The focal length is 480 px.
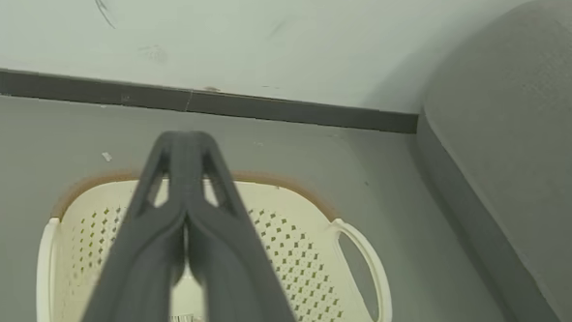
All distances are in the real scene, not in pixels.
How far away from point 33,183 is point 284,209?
0.31 metres

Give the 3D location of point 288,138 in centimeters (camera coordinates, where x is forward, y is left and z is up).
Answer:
(80.0, -0.4, 3.6)

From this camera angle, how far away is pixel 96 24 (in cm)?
59.4

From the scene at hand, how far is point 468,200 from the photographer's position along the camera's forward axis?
72.2 cm

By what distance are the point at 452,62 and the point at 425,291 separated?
32.0 cm

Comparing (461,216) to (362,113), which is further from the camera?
(362,113)

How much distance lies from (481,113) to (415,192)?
18.9 cm

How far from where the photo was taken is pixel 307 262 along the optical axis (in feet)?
1.76

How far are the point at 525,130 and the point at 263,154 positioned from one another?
1.112 feet

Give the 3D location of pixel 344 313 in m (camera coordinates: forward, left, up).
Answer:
(0.489, -0.050, -0.139)

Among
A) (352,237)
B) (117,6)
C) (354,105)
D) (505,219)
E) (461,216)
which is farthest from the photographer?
(354,105)

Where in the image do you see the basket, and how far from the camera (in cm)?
(318, 294), 52.3 cm

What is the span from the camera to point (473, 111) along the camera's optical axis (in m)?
0.69

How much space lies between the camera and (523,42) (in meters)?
0.64

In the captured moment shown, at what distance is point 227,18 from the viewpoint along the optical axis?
2.102 ft

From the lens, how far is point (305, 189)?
513 millimetres

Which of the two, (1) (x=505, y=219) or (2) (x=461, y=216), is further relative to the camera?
(2) (x=461, y=216)

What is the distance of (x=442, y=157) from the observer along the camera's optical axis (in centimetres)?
76.0
